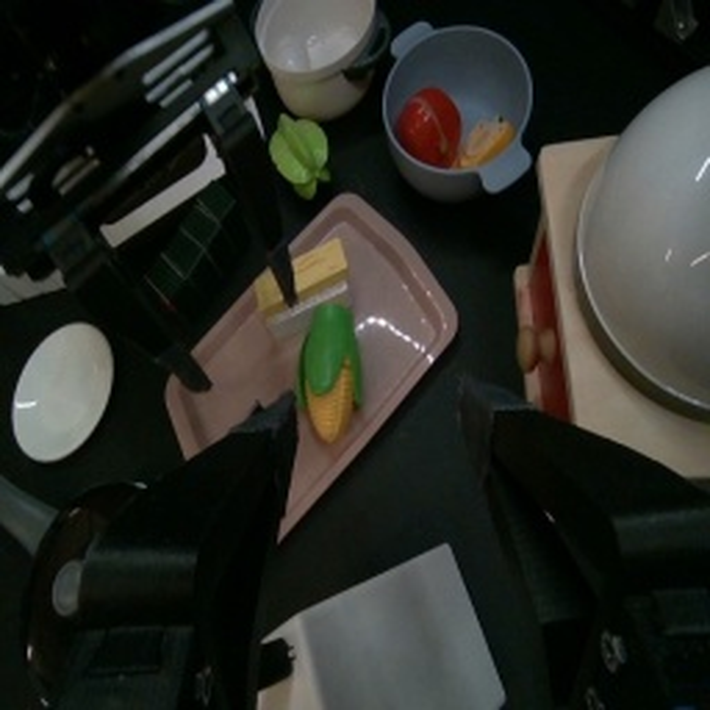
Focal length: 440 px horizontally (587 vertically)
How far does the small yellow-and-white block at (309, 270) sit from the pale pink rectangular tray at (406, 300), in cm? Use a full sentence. Measured point to point, the pale pink rectangular tray at (406, 300) and the small yellow-and-white block at (309, 270) are 8.3 cm apart.
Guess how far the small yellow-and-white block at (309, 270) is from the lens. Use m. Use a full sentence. The small yellow-and-white block at (309, 270) is at a depth of 0.354 m.
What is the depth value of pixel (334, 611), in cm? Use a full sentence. Seen from the camera, pixel (334, 611) lies at a depth of 18.2 cm.
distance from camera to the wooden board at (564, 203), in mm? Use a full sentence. Relative to the camera, the wooden board at (564, 203) sits at a depth of 249 mm.
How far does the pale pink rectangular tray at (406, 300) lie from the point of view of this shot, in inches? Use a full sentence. The pale pink rectangular tray at (406, 300) has a depth from the camera of 14.5 in.
